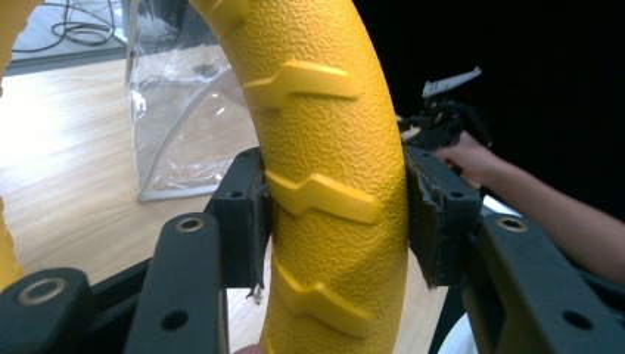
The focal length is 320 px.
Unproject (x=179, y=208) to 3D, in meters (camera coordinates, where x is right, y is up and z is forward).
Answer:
(-0.144, -0.034, 0.346)

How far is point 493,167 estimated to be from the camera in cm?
50.0

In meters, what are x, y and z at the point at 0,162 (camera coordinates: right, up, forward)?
(-0.312, 0.014, 0.318)

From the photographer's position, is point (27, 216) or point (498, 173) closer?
point (27, 216)

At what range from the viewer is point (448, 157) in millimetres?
521

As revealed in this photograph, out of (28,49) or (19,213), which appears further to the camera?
(28,49)

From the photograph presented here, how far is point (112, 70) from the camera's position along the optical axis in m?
0.496

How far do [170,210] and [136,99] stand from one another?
0.680ft

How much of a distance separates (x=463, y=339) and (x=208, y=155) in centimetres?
36.6

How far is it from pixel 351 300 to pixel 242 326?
0.752 feet

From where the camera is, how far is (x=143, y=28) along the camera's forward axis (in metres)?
0.413

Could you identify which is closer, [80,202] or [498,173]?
[80,202]

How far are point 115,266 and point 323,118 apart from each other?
28.3cm

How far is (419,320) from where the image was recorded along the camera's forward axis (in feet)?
1.105

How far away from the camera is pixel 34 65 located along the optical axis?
1.438m

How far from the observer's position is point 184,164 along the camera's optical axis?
39.3 cm

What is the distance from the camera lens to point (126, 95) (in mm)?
460
